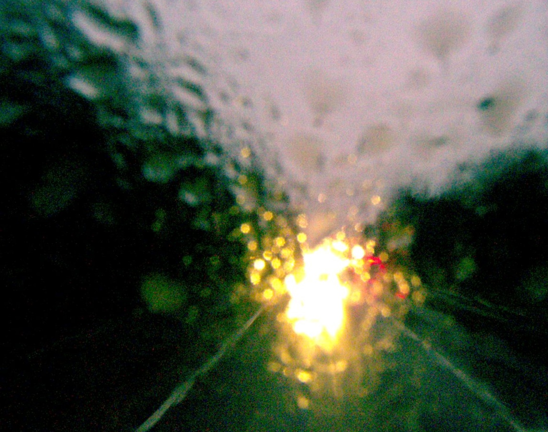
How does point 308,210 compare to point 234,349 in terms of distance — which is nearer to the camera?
point 234,349

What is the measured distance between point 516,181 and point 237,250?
3320 cm

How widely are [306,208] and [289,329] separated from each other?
52887 mm

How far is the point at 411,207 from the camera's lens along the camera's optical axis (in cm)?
6107

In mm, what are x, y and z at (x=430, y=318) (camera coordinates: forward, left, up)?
(10446, -3928, -2558)

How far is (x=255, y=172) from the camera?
62416mm

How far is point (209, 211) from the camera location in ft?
132

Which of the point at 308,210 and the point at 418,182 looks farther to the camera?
the point at 308,210

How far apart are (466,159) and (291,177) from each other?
79.0 feet

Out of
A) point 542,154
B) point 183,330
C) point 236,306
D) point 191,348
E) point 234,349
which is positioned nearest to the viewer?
point 234,349

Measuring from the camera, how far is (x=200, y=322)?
40.1 feet

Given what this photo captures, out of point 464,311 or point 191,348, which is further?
point 464,311

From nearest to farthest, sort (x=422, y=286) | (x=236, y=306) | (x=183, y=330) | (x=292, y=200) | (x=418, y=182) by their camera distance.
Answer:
(x=183, y=330), (x=236, y=306), (x=422, y=286), (x=418, y=182), (x=292, y=200)

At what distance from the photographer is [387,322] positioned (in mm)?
9939

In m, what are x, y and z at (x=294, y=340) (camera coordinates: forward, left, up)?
(8.23, -0.40, -2.40)

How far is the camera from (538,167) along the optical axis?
25777mm

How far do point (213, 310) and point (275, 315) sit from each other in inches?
150

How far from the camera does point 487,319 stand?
10193 millimetres

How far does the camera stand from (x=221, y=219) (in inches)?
1698

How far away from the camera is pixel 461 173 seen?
46794 millimetres

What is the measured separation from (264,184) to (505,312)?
50.0 meters

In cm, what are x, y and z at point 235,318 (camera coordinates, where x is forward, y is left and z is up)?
(1192, 107, -283)

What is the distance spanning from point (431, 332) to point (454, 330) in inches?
24.5
